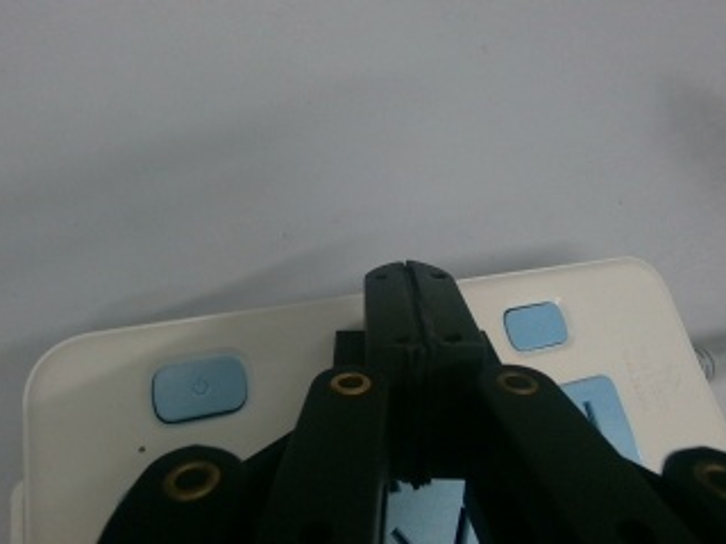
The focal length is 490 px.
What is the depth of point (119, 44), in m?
0.158
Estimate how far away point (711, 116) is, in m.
0.228
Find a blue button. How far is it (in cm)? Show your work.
Pixel: (200, 388)
Endpoints: (152, 398), (245, 379)
Span in pixels = √((245 - 152)² + (398 - 379)²) = 95 px
Physical span ≈ 1.8 cm
Distance = focal length · physical span / span in pixels = 490 · 1.8 / 95 = 9.3 cm
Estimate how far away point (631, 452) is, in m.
0.122
